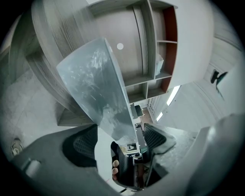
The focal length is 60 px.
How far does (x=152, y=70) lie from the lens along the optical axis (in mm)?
434

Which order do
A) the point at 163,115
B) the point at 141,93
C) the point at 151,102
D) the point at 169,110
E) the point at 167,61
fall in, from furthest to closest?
1. the point at 151,102
2. the point at 163,115
3. the point at 169,110
4. the point at 141,93
5. the point at 167,61

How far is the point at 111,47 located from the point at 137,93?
569mm

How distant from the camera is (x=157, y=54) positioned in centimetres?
36.9

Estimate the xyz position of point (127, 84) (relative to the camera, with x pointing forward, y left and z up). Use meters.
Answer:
(0.500, -0.043, 0.110)

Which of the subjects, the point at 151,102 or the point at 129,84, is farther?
the point at 151,102

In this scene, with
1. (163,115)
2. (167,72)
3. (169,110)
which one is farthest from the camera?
(163,115)

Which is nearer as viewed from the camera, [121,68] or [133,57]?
[133,57]

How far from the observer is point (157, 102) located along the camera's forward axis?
3.731m

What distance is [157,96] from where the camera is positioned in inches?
25.02

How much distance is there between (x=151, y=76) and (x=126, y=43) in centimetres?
35.3

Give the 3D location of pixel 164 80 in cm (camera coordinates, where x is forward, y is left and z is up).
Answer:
(57.4, -49.5, 19.1)

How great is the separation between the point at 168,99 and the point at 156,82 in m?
2.029

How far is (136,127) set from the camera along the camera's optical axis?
7.593ft

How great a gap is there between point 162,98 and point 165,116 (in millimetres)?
1259

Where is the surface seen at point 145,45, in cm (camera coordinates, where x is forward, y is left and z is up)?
(35.2, -18.1, 40.3)

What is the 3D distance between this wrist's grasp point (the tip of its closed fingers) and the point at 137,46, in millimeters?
529

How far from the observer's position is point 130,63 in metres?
0.467

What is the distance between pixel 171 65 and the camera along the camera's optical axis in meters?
0.407

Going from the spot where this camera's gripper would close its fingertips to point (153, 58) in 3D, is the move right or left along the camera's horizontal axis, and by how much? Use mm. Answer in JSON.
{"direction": "right", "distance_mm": 225}

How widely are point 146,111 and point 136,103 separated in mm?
1414

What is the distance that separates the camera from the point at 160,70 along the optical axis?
17.13 inches

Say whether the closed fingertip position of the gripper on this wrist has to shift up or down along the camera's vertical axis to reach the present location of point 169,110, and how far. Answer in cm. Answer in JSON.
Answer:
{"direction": "down", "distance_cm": 72.0}

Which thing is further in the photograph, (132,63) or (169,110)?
(169,110)

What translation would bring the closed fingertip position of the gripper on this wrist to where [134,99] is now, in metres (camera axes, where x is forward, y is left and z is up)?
(0.580, -0.134, 0.024)

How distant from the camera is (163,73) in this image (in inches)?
19.27

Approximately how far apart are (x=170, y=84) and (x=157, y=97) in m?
3.137
